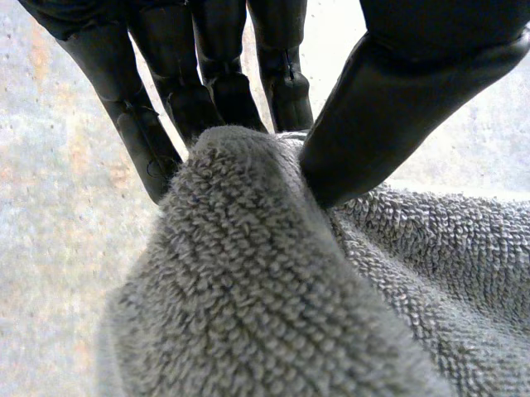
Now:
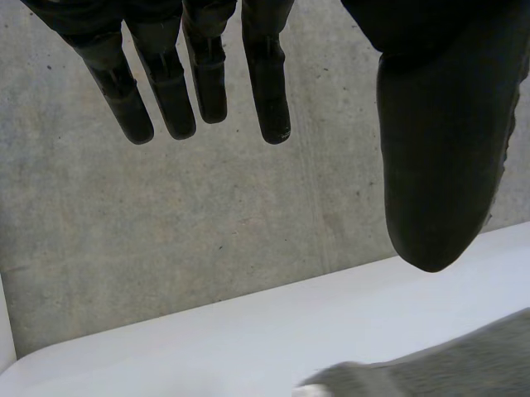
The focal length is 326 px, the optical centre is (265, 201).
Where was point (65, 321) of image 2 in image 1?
out of view
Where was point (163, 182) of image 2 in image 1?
[96, 288]
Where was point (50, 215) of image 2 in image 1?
out of view
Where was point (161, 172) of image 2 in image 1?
[95, 275]
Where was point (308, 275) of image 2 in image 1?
out of view
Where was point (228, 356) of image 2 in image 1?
out of view
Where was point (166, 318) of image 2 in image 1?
out of view
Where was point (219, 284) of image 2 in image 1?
out of view
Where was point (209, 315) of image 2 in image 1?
out of view
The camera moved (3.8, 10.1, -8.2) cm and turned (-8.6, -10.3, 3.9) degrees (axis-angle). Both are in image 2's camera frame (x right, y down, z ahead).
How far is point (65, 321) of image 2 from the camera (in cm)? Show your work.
Same point in image 1: out of view, so can't triangulate
Estimated depth: about 55.0 cm
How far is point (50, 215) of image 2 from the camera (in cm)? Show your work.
Same point in image 1: out of view, so can't triangulate
Estimated depth: about 55.0 cm
